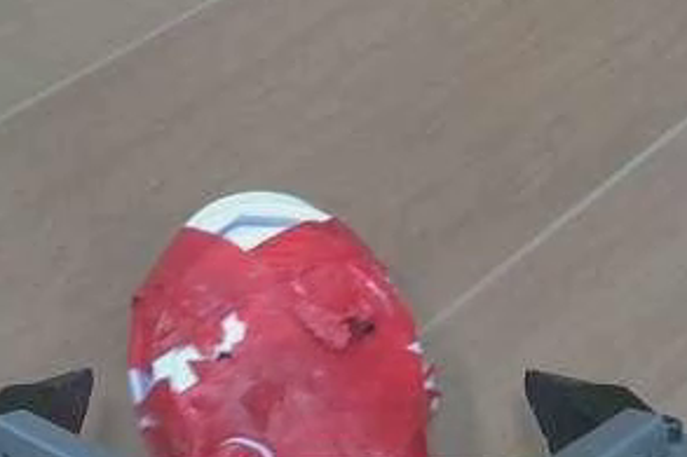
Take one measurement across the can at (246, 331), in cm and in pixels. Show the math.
Real size: about 7.0 cm
Opposite edges: (127, 331), (418, 331)
Size in pixels = 418 - 127 = 291 px
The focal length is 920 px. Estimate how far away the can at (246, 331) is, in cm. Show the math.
Depth = focal length * real size / size in pixels = 920 * 7.0 / 291 = 22.1 cm
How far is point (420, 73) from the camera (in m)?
0.305
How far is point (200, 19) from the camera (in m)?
0.324
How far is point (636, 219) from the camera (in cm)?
26.9
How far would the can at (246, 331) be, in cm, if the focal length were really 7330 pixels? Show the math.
Depth = focal length * real size / size in pixels = 7330 * 7.0 / 291 = 176.3 cm
